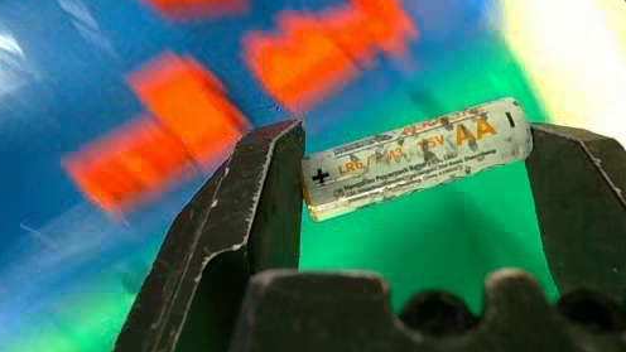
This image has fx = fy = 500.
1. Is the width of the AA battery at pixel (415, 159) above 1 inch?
No
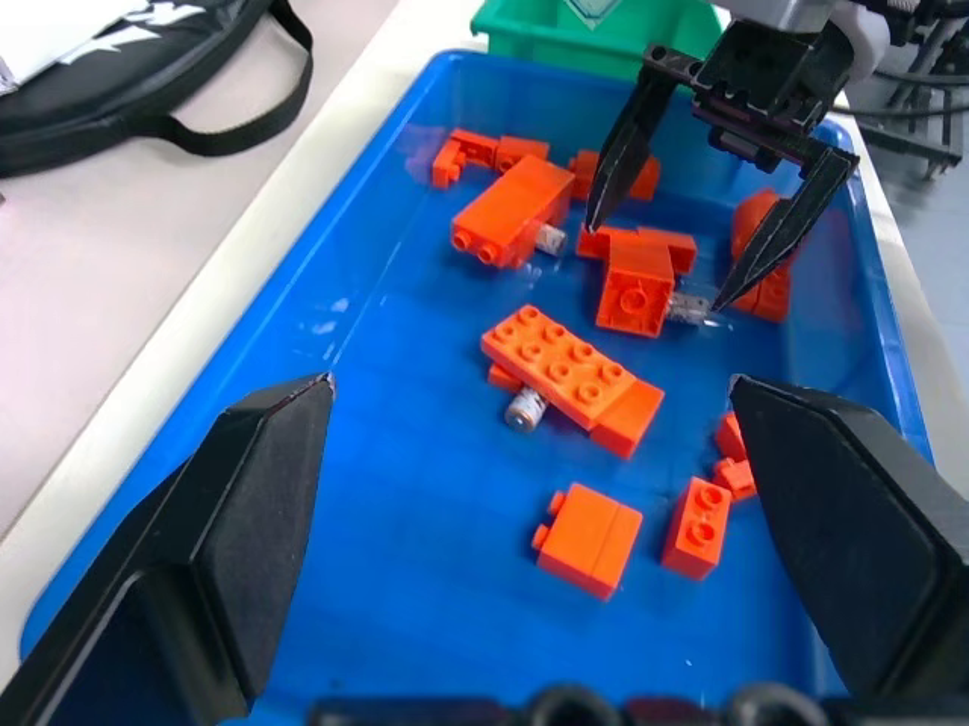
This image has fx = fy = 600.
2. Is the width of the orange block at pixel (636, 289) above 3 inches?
No
